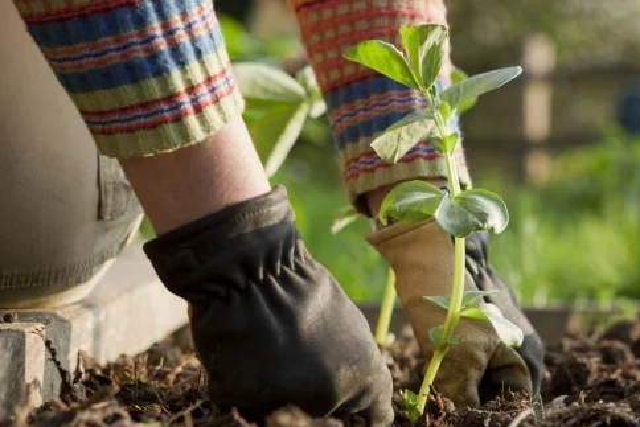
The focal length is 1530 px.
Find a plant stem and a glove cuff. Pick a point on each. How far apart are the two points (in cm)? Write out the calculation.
Plant stem: at (458, 270), depth ~ 108.5 cm
Glove cuff: at (226, 247), depth ~ 100.6 cm
Offset in the image plane ~ 15.4 cm
Depth offset = 108.5 - 100.6 = 7.9 cm
Distance = sqrt(offset in the image plane**2 + depth offset**2) = sqrt(15.4**2 + 7.9**2) = 17.3 cm
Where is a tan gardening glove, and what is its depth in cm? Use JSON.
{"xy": [435, 279], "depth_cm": 118.4}
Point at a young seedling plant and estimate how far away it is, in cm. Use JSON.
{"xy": [437, 198], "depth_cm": 103.5}
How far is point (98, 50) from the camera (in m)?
0.98
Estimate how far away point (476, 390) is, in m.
1.18
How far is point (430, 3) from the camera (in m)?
1.25
